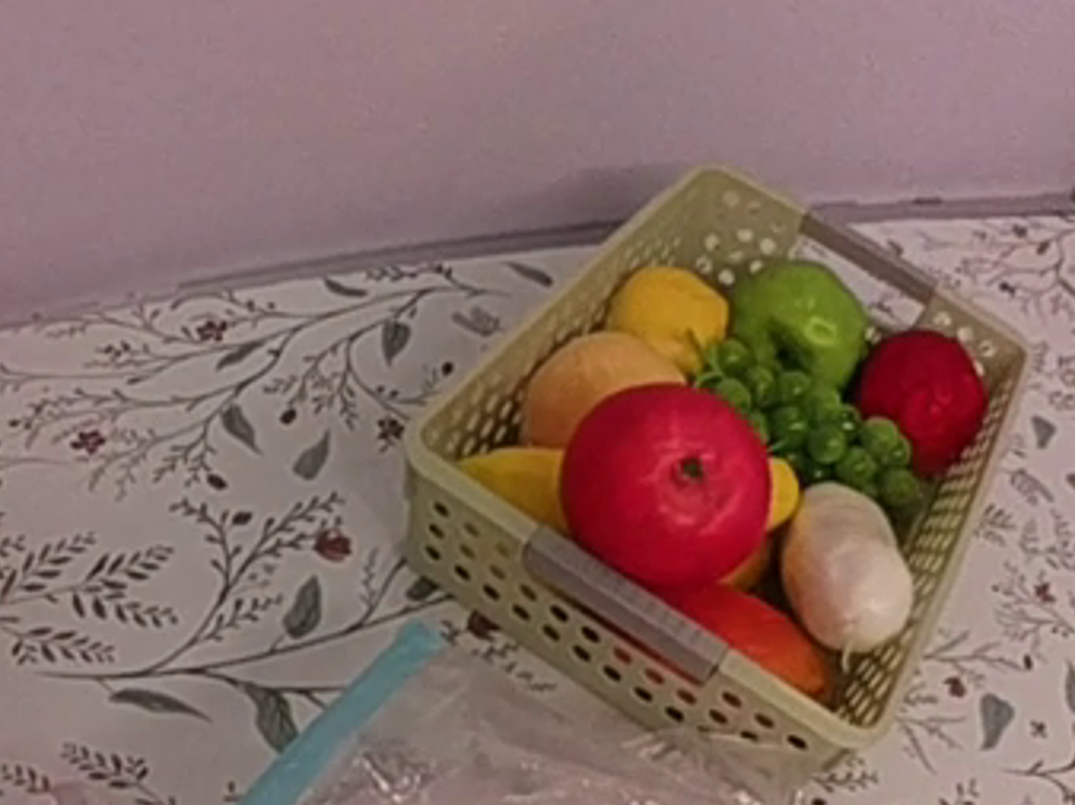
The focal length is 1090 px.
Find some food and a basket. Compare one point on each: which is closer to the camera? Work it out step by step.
Food: at (666, 475), depth ≈ 35.7 cm
Basket: at (717, 224), depth ≈ 56.9 cm
Depths: 35.7 < 56.9
Closer to the camera: food
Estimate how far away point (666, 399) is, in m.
0.367
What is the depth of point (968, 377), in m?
0.497
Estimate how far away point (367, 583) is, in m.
0.462
